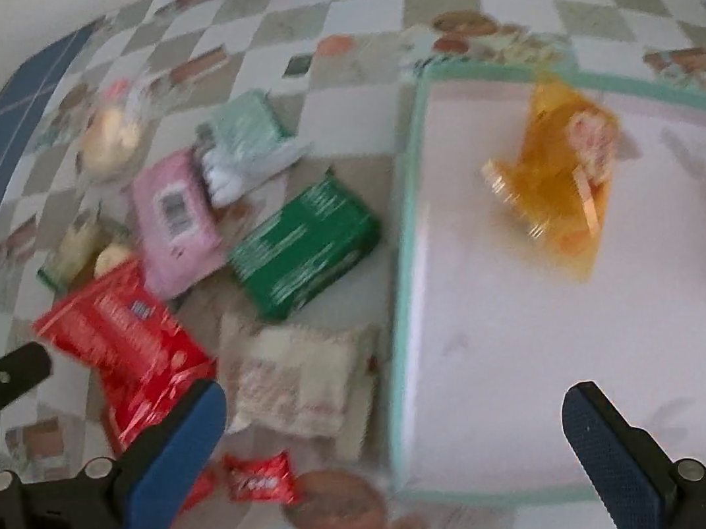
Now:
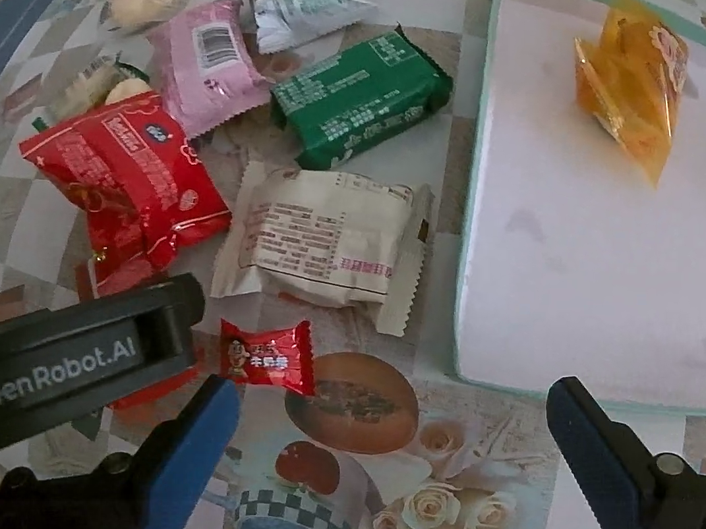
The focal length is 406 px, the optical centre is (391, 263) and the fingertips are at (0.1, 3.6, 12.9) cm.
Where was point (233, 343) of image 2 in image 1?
[234, 470]
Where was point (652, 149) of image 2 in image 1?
[581, 244]
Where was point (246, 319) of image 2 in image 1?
[243, 447]
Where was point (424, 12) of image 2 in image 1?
[357, 135]
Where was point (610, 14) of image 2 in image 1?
[532, 107]
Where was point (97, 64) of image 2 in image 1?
[82, 220]
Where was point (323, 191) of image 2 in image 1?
[281, 347]
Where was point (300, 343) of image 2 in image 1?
[284, 466]
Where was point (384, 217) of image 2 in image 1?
[333, 364]
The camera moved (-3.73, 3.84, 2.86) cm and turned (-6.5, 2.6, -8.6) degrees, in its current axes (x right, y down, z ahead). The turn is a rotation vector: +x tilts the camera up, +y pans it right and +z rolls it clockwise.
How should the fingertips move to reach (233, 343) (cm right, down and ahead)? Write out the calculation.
In image 1: (234, 470)
Lens distortion: too large to triangulate
Depth by eye ≈ 14.9 cm
Right of the camera ≈ -6.2 cm
Down from the camera ≈ 3.1 cm
From the fingertips = (right, down, depth) - fingertips = (-6.2, 3.1, 14.9) - (0.1, 3.6, 12.9) = (-6.3, -0.5, 2.0) cm
Between the fingers? no
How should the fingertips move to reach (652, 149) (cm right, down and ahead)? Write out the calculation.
In image 1: (581, 244)
Lens distortion: too large to triangulate
Depth by eye ≈ 15.5 cm
Right of the camera ≈ 12.1 cm
Down from the camera ≈ -5.3 cm
From the fingertips = (right, down, depth) - fingertips = (12.1, -5.3, 15.5) - (0.1, 3.6, 12.9) = (12.0, -8.9, 2.6) cm
Between the fingers? no
